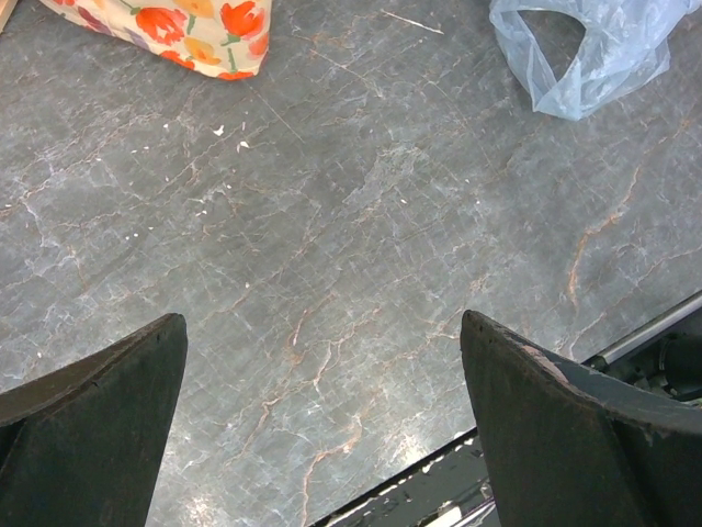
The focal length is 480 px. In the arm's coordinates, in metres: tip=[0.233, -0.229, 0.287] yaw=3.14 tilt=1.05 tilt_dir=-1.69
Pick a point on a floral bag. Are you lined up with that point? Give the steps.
Floral bag: at (205, 33)
Going straight down, the gripper lands at: (262, 334)
Error right in the picture ≈ -0.050 m
Error up in the picture ≈ 0.216 m
Picture right, in the arm's axes = (cos(yaw), sin(yaw)) = (cos(3.14), sin(3.14)) = (-1.000, 0.002)
Picture up, in the arm's axes = (-sin(yaw), cos(yaw)) = (-0.002, -1.000)
Move = error right × picture right + error up × picture up = -0.050 × (-1.000, 0.002) + 0.216 × (-0.002, -1.000) = (0.050, -0.216) m
Target = tip + move = (0.233, -0.229) + (0.050, -0.216) = (0.283, -0.445) m
Distance to move = √(0.050² + (-0.216)²) = 0.222 m
Lined up (within 0.02 m)? 0.222 ≥ 0.02, so no
